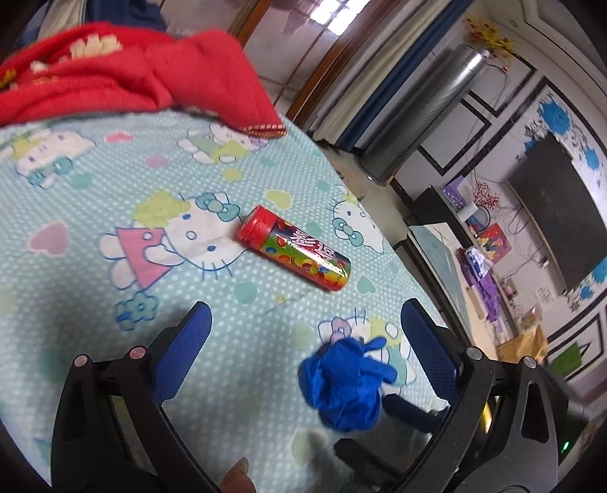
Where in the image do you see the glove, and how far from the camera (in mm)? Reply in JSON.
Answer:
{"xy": [343, 383], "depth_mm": 137}

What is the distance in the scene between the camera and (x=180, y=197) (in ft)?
0.583

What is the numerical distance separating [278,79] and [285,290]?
1834 millimetres

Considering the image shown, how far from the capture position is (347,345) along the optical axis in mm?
165

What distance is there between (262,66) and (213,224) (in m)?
1.699

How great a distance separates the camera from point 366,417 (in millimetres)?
124

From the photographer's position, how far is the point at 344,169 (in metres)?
1.320

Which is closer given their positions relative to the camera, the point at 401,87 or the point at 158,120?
the point at 158,120

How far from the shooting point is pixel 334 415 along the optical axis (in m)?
0.127

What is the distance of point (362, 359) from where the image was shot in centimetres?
15.3

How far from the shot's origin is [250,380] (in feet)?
0.408

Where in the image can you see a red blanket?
(114, 72)

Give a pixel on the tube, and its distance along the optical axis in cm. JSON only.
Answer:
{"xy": [294, 254], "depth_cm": 18.3}

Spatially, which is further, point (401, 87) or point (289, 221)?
point (401, 87)

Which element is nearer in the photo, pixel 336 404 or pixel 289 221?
pixel 336 404

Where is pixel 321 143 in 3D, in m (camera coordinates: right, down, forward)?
(0.168, -0.904, 2.022)

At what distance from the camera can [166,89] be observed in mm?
197

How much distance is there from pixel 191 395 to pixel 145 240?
10.7 centimetres

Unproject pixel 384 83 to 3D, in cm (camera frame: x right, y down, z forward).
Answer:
(65.9, -127.8, 149.1)

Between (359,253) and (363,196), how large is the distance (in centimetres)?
105.6
